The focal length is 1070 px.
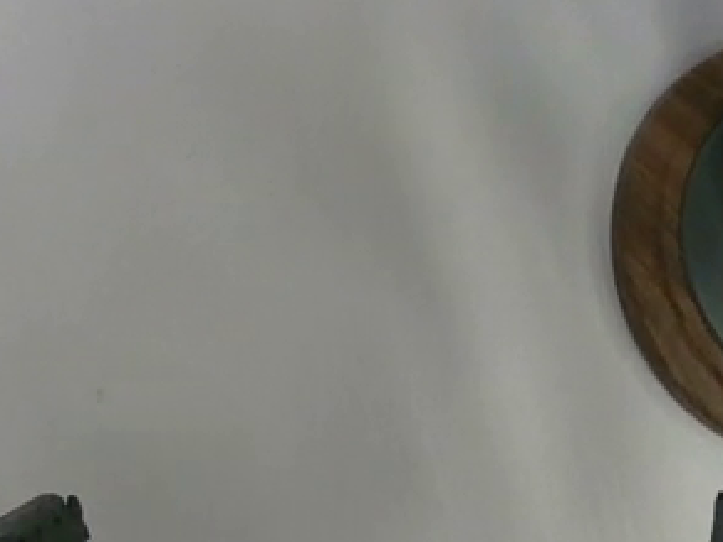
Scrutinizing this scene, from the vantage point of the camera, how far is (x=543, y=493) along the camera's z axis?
21.4 cm

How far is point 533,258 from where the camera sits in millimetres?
222

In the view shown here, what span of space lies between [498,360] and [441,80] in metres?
0.059

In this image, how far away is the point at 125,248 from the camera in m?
0.210

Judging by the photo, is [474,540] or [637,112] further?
[637,112]

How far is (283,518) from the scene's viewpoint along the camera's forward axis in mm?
206

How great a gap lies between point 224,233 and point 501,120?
0.204 ft

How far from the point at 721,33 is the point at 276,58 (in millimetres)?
98

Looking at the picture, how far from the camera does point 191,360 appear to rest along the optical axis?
0.684 feet

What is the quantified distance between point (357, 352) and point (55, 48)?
0.083m

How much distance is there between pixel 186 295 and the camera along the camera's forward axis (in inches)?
8.28

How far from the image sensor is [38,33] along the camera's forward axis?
0.704 feet

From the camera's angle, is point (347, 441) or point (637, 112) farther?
point (637, 112)

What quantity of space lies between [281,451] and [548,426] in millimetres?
55

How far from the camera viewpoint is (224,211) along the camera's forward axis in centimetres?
21.4

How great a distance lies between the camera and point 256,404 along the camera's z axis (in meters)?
0.209

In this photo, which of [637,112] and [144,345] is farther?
[637,112]

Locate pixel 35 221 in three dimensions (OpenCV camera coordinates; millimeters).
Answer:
(-62, -9, 209)

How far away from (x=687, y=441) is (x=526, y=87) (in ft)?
0.268

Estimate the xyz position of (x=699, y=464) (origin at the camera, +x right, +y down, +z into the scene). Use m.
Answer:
(0.071, 0.041, 0.220)

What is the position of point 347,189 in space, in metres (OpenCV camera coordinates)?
(-0.002, -0.016, 0.219)
